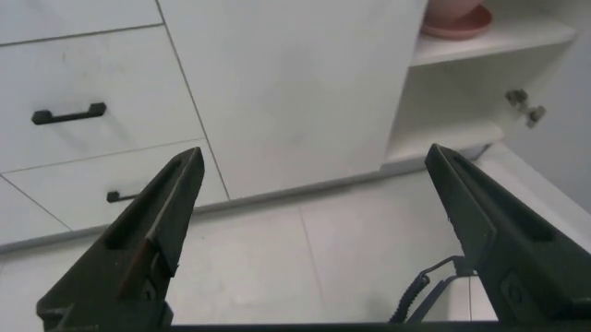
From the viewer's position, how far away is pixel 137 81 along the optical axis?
43.8 cm

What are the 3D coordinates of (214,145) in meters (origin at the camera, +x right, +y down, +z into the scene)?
(-0.151, -0.048, 0.569)

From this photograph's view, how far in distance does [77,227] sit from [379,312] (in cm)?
69.6

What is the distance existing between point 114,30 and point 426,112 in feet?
2.510

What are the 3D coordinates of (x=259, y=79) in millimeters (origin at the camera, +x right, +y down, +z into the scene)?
(-57, -145, 480)

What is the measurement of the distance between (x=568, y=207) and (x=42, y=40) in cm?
115.4

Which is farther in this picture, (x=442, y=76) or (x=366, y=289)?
(x=442, y=76)

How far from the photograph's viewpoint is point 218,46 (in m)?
0.424

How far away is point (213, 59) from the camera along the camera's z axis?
1.436 ft

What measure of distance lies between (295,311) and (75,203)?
1.680ft

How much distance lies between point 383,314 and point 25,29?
0.757 metres

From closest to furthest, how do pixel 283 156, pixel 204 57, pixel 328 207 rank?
pixel 204 57, pixel 283 156, pixel 328 207

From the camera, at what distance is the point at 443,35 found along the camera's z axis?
22.57 inches

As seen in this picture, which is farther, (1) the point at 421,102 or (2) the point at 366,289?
(1) the point at 421,102

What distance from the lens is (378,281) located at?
2.254 feet

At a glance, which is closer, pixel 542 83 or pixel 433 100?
pixel 542 83

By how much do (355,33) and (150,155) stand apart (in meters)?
0.412

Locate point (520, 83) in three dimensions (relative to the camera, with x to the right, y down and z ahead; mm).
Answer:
(538, -210, 714)

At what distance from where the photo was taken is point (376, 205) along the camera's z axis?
2.661ft

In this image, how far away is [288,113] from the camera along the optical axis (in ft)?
1.797

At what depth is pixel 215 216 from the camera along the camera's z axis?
0.806m

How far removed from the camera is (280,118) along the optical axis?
55.3 centimetres

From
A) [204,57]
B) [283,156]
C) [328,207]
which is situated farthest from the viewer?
[328,207]
